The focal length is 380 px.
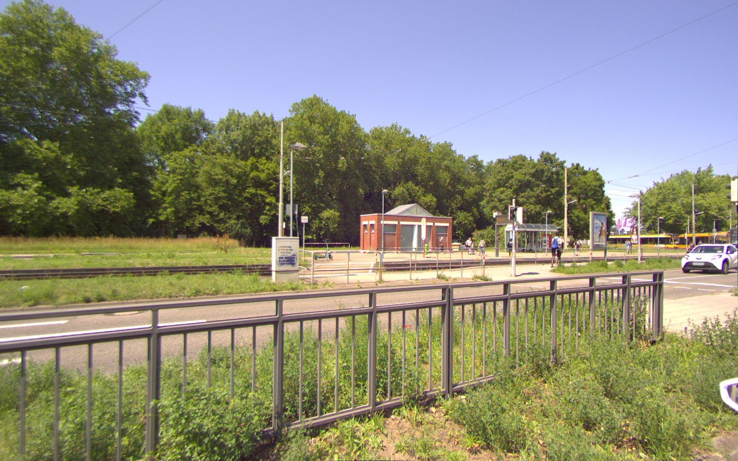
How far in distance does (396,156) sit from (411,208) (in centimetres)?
3491

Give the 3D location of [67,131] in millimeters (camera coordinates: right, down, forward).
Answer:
(-29053, -9295, 36170)

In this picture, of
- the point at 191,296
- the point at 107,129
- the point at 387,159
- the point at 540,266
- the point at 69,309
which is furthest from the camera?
the point at 387,159

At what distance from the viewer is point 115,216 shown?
38962mm

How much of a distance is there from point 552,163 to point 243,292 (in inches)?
2538

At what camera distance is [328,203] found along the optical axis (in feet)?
181

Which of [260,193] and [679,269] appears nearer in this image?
[679,269]

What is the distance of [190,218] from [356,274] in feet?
159

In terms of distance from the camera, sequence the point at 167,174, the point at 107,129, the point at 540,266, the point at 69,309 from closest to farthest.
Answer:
the point at 69,309 < the point at 540,266 < the point at 107,129 < the point at 167,174

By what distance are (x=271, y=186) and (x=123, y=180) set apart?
54.6 feet

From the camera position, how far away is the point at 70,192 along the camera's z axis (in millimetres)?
33925

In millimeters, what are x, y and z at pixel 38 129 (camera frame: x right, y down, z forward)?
(-33325, -10001, 37851)

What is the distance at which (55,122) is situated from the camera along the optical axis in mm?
36272

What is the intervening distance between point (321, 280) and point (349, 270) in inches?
141

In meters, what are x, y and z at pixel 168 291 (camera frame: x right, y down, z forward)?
(-5.05, 1.39, 9.39)

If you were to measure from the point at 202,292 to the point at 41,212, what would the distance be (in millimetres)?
32100

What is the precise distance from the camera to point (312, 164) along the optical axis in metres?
64.0

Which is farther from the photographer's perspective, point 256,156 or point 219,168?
point 256,156

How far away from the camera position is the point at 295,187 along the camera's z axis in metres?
53.1

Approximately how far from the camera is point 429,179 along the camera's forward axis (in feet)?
228

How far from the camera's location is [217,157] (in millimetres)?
48356

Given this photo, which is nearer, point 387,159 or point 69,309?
point 69,309

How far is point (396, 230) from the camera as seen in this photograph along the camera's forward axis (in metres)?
33.6
